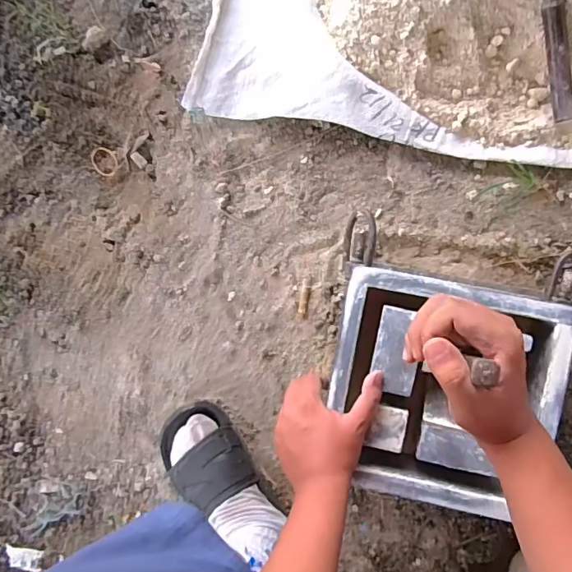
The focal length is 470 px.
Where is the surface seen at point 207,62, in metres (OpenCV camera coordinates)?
(-0.101, -0.296, 0.630)

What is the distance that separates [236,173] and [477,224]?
1.101 ft

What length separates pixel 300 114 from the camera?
0.615 meters

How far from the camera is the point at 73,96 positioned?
2.255ft

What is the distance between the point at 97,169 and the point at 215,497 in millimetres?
486

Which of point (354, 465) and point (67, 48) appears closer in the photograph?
point (354, 465)

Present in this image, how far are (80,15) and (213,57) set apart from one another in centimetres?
20.9

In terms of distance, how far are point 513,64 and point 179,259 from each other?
50.7cm

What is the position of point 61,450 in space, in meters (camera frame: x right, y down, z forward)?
(-0.339, 0.251, 0.733)

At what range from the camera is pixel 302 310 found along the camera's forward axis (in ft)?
2.155

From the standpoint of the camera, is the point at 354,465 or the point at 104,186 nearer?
the point at 354,465

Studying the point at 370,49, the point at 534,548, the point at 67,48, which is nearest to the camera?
the point at 534,548

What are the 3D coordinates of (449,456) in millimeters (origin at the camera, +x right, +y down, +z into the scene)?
(181, 188, 507)

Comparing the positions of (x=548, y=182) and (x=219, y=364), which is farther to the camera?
(x=219, y=364)

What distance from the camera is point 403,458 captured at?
53.6 centimetres

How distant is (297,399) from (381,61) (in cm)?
42.4

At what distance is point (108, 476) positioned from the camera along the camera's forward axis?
724 mm

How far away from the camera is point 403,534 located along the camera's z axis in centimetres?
64.1

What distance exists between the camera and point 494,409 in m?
0.328

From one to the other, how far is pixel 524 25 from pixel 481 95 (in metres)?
0.088

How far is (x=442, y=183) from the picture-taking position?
61.4 centimetres

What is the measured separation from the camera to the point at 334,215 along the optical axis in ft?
2.093

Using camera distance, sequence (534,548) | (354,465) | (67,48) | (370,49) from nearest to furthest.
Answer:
1. (534,548)
2. (354,465)
3. (370,49)
4. (67,48)
